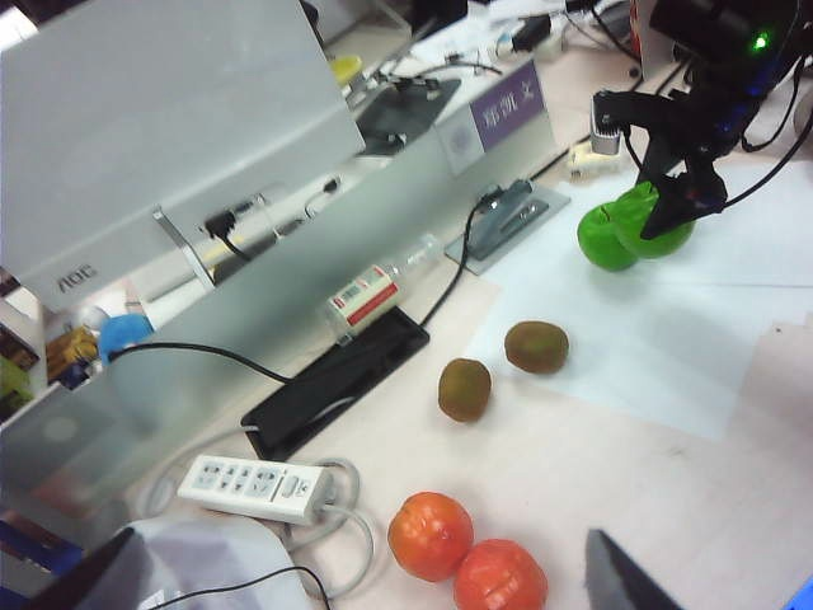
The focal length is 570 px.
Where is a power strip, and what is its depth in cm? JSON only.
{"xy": [252, 488], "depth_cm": 64.9}
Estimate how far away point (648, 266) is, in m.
0.709
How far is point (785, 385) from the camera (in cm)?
55.2
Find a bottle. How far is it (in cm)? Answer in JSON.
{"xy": [379, 286], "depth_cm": 78.4}
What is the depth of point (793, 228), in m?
0.668
